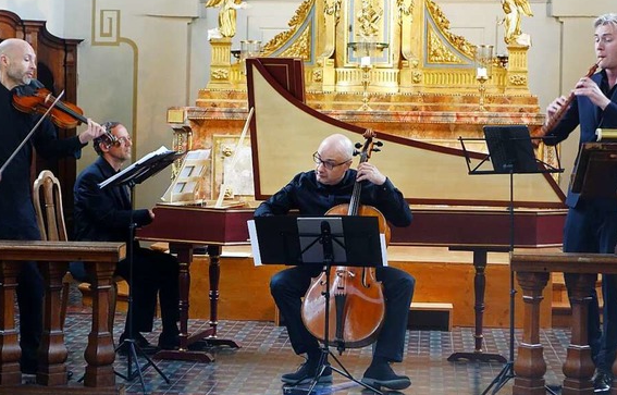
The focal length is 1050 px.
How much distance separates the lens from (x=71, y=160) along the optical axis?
31.0 ft

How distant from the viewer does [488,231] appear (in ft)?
17.7

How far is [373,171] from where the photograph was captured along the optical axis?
4669 millimetres

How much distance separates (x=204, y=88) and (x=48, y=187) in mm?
3659

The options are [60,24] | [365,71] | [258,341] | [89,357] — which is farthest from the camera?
[60,24]

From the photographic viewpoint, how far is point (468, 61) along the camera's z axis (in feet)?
27.6

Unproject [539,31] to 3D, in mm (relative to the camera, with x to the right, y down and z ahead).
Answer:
(2093, -1510, 9478)

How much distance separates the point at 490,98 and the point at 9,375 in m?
4.91

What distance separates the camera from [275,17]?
381 inches

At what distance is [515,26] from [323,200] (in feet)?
13.0

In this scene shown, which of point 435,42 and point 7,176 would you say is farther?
point 435,42

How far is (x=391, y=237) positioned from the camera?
5.47 m

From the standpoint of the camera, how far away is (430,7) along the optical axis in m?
8.42

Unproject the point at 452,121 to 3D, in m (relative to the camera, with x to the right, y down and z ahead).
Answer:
(1.10, -0.58, 8.02)

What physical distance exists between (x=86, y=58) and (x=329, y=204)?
18.0 ft

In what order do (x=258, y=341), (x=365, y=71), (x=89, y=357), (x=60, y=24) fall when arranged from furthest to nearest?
(x=60, y=24) → (x=365, y=71) → (x=258, y=341) → (x=89, y=357)

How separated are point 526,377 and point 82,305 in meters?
3.79

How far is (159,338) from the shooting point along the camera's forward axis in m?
5.64

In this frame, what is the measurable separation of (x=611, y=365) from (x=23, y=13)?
6703 millimetres

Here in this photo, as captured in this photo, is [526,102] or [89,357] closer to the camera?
[89,357]

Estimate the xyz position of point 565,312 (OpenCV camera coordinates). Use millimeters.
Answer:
(1603, 720, 6535)

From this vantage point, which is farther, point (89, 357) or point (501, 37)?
point (501, 37)

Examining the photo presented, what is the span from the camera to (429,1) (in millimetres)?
8409
